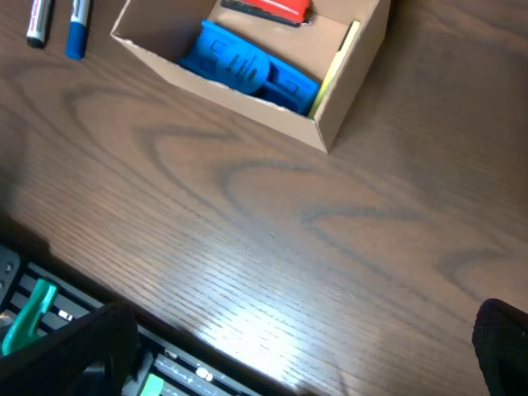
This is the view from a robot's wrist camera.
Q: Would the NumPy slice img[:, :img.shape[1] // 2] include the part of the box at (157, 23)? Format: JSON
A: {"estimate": "yes"}
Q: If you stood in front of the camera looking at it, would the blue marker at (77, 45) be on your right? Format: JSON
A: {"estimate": "yes"}
